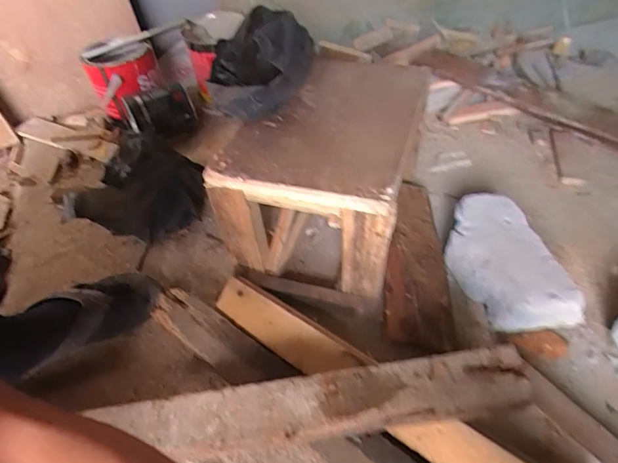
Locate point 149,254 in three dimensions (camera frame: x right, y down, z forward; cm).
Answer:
(-27.3, 4.0, 69.9)

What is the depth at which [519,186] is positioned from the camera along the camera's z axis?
0.760 metres

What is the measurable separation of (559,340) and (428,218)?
0.825 feet

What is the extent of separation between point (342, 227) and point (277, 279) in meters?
0.167

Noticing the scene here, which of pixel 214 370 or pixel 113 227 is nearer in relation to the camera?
pixel 214 370

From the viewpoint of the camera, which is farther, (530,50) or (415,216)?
(530,50)

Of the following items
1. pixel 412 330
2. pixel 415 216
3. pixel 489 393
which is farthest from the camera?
pixel 415 216

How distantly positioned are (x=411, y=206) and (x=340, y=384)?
357mm

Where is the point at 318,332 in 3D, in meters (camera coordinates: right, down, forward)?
(0.012, 0.126, 0.509)

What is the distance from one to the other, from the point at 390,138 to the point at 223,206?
0.751 ft

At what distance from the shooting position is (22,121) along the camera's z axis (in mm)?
969

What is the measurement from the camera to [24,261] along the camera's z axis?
0.703 metres

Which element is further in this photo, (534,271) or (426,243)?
(426,243)

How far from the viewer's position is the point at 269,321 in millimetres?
542

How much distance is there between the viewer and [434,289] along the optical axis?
0.586m

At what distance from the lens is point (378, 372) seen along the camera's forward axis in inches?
16.98

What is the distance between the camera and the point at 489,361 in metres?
0.418

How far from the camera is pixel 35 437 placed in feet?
0.690

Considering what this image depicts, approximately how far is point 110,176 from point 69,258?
6.24 inches

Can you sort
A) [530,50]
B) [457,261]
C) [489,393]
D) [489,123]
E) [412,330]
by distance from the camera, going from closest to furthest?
1. [489,393]
2. [412,330]
3. [457,261]
4. [489,123]
5. [530,50]

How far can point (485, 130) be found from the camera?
0.883 metres

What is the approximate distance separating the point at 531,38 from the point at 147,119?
1050 millimetres

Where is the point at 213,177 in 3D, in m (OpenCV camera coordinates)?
(-0.115, -0.065, 0.489)
